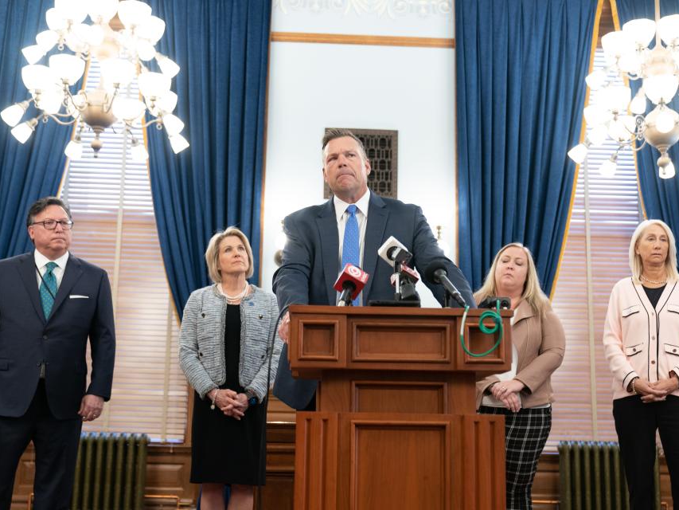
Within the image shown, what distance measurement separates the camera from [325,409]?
2062 mm

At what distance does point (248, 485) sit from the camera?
3.84 m

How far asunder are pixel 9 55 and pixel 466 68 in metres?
3.39

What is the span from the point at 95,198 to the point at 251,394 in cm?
268

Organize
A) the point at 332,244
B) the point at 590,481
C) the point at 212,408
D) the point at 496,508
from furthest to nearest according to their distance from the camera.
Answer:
1. the point at 590,481
2. the point at 212,408
3. the point at 332,244
4. the point at 496,508

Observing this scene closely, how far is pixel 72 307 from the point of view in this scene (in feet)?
12.3

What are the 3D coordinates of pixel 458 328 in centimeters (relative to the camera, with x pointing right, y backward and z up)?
(31, -202, -19)

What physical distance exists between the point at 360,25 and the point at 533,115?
1.49 meters

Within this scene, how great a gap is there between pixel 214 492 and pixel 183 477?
5.12 ft

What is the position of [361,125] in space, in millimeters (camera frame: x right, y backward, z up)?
(167, -5783, 967)

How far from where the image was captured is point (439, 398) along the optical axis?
2.09 metres

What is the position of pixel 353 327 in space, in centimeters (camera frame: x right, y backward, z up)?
(4, -203, -19)

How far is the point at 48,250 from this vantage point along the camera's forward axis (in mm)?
3793

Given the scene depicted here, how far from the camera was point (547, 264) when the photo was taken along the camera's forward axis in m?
5.52

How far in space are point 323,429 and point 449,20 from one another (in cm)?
470

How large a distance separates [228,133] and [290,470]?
2469 mm

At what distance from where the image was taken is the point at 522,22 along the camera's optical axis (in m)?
5.93

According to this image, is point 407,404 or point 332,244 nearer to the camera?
point 407,404

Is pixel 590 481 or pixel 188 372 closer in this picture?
pixel 188 372

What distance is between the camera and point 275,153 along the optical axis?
5.73 metres

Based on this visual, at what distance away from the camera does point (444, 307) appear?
83.7 inches

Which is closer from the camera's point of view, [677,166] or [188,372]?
[188,372]

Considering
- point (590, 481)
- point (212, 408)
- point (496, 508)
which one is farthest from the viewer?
point (590, 481)
